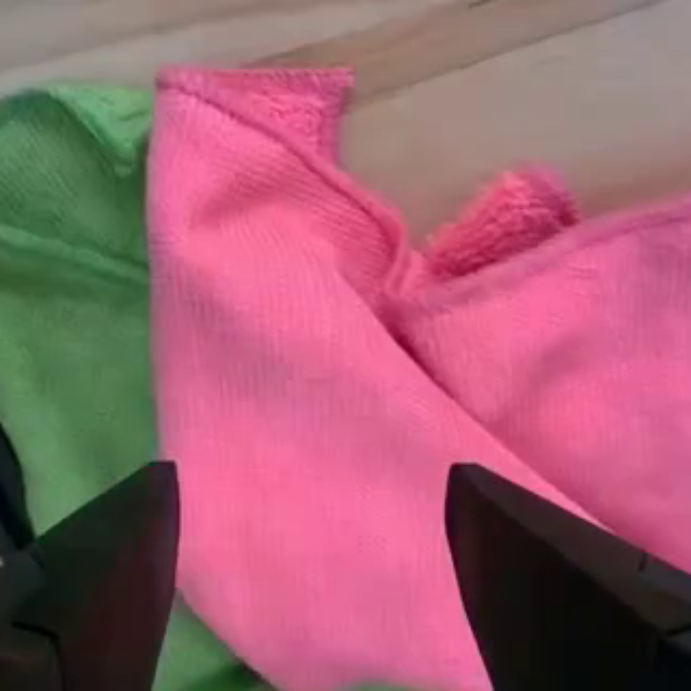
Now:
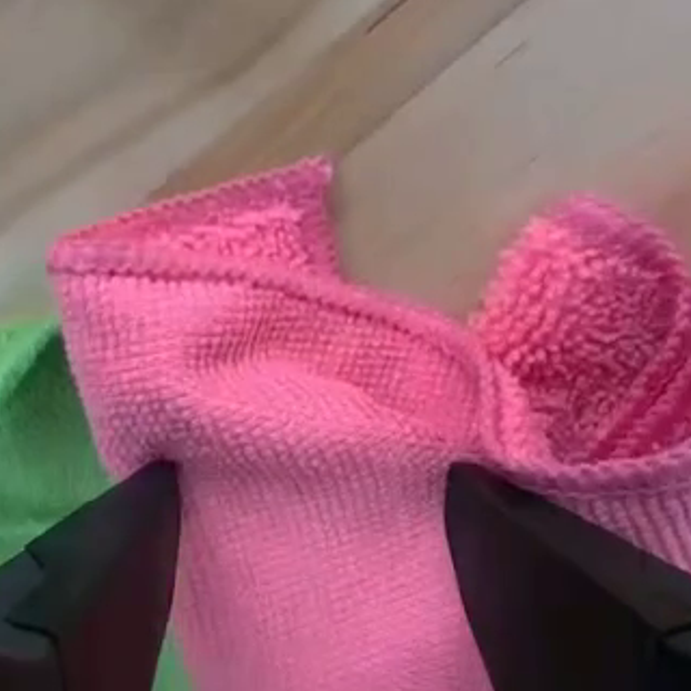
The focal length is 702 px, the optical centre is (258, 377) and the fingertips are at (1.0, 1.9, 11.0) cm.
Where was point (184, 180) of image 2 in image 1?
[299, 54]
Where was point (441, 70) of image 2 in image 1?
[502, 52]
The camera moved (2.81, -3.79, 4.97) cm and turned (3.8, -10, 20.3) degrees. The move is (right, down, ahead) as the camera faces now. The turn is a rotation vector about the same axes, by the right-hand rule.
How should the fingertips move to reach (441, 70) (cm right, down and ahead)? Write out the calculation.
Match in image 1: (502, 52)
Lens distortion: small
With the camera's turn undone = (502, 52) rotated by (-3.8, 10, -20.3) degrees = (507, 1)
Shift in y = 1 - 70 = -69 px
Pixels from centre = 1 - 377 = -376 px
Depth = (focal length * move down - pixels from centre * move ahead) / shift = (702 * (-3.79) - (-376) * 4.97) / (-69) = (-2660.58 - (-1868.72)) / (-69) = -791.86 / (-69) = 11.5 cm
Right of the camera = (x - centre x) * depth / focal length = (441 - 258) * 11.5 / 702 = 3.0 cm
Down from the camera = (y - centre y) * depth / focal length = (70 - 377) * 11.5 / 702 = -5.0 cm
From the fingertips = (right, down, depth) - fingertips = (3.0, -5.0, 11.5) - (1.0, 1.9, 11.0) = (2.0, -6.9, 0.5) cm
Is that point where the fingertips would close? no
